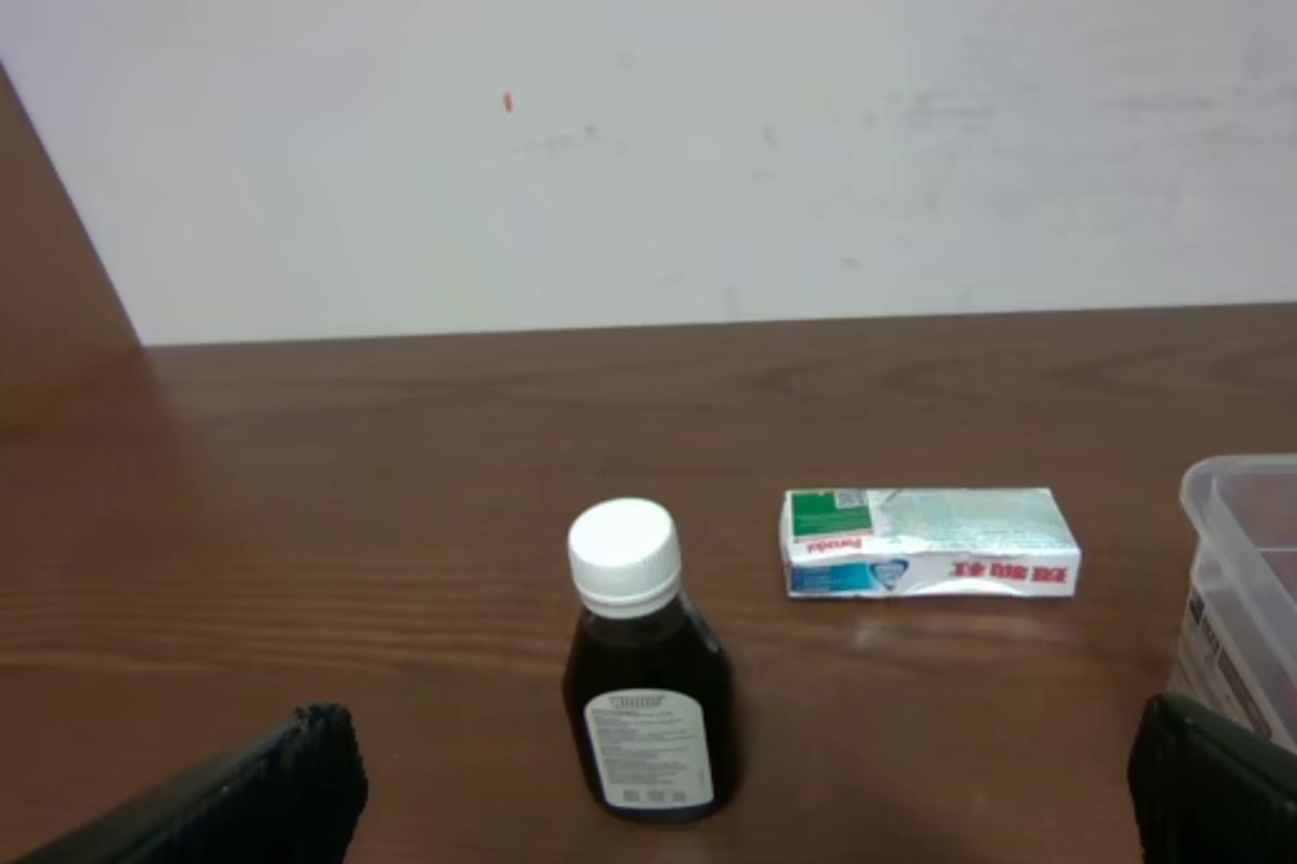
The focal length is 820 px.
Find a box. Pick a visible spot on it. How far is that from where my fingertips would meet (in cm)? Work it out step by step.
Where the fingertips would meet: at (719, 739), depth ≈ 9.5 cm
Box: at (880, 542), depth ≈ 33.5 cm
Ahead = object depth - fingertip depth = 33.5 - 9.5 = 24.0 cm
Right of the fingertips ≈ 6.4 cm
Down from the fingertips ≈ 0.3 cm
Total distance = √(ahead² + right² + down²) = √(24.0² + 6.4² + 0.3²) = 24.8 cm
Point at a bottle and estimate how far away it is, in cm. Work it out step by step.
Position in the image: (647, 672)
Opposite edges: (567, 666), (724, 655)
Size in pixels = √((724 - 567)² + (666 - 655)²) = 157 px
True size ≈ 4.7 cm
Depth = focal length × true size / size in pixels = 820 × 4.7 / 157 = 24.5 cm
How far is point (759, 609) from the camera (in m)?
0.350
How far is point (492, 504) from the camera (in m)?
0.433
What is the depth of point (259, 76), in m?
0.538
